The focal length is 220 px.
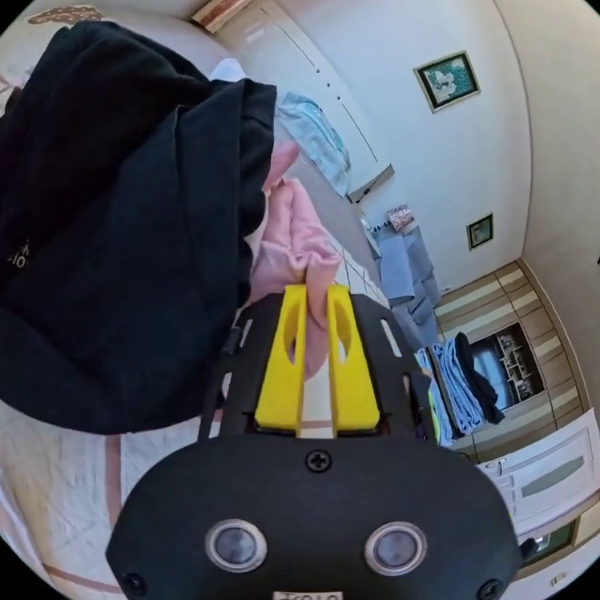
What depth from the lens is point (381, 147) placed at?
1553mm

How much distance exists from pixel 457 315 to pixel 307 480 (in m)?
4.066

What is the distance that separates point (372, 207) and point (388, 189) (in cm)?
23.7

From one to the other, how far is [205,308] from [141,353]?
0.044 m

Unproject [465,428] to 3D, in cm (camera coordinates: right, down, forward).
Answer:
(52.1, 41.9, 53.4)

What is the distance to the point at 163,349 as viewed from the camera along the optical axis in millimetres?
105

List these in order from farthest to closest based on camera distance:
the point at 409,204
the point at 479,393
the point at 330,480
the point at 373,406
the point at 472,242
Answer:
the point at 472,242 → the point at 409,204 → the point at 479,393 → the point at 373,406 → the point at 330,480

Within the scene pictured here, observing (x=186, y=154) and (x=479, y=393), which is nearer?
(x=186, y=154)

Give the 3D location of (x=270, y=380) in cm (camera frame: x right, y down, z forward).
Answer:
(-1.0, 2.8, 7.5)

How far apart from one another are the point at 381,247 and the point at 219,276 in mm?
2274

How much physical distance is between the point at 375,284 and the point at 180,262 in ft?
3.471

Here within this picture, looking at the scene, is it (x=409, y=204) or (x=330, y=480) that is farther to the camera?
(x=409, y=204)

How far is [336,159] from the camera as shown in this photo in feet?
4.177

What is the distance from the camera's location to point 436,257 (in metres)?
2.643

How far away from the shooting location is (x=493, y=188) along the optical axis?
1754 millimetres

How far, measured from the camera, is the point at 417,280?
98.77 inches

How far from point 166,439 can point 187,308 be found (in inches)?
5.15

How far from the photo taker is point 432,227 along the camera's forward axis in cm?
223.7

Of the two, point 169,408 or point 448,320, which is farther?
point 448,320

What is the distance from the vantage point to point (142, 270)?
10.4cm

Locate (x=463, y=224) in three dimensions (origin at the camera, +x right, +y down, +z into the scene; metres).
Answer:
(1.980, -0.893, 2.192)

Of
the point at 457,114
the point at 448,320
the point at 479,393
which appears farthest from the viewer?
the point at 448,320

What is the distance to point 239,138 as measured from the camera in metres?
0.128
